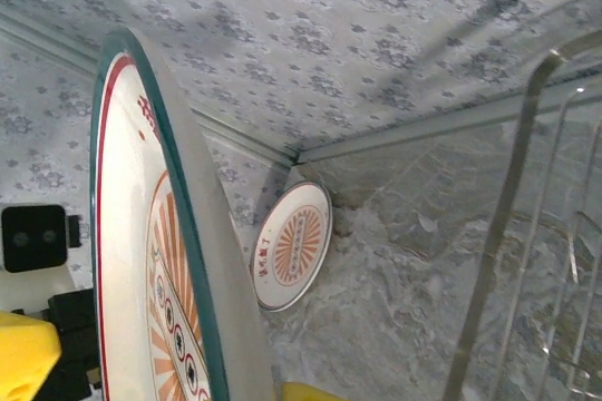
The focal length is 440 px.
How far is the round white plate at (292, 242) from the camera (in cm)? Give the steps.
True size ≈ 19.5 cm
Opposite edges: (267, 310), (314, 184)
Size in pixels = √((314 − 267)² + (310 − 184)²) = 134 px
Depth = focal length × true size ÷ size in pixels = 440 × 19.5 ÷ 134 = 64.0 cm
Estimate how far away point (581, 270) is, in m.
0.309
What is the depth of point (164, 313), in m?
0.172
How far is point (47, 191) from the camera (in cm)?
64.1
